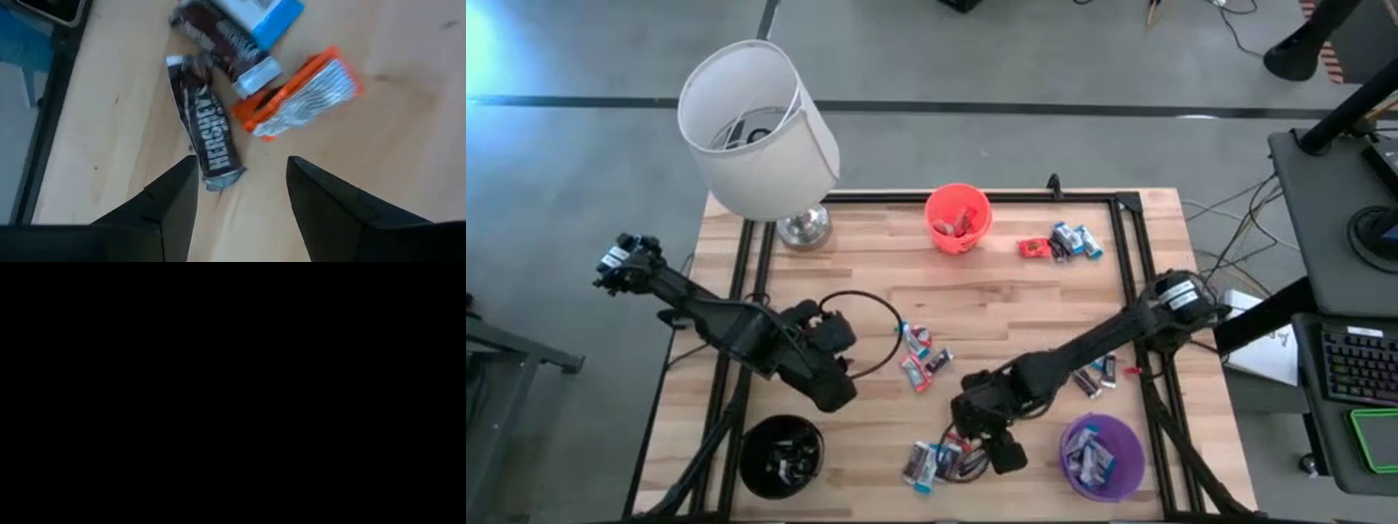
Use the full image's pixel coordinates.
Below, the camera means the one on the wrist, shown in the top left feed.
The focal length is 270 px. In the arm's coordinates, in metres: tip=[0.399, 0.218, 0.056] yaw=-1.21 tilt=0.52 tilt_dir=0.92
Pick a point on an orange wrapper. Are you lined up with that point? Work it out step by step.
Orange wrapper: at (303, 96)
Where the gripper would land: (266, 162)
Offset right in the image ≈ 0.022 m
Offset up in the image ≈ 0.035 m
Image right, in the arm's axes = (cos(yaw), sin(yaw)) = (cos(-1.21), sin(-1.21)) = (0.353, -0.936)
Image up, in the arm's axes = (-sin(yaw), cos(yaw)) = (0.936, 0.353)
Move = offset right * image right + offset up * image up = 0.022 * (0.353, -0.936) + 0.035 * (0.936, 0.353) = (0.041, -0.008) m
New position = tip + move = (0.399, 0.218) + (0.041, -0.008) = (0.440, 0.210) m
Length of the move = sqrt(0.041^2 + (-0.008)^2) = 0.042 m
Lined up (within 0.02 m)? 0.042 >= 0.02, so no
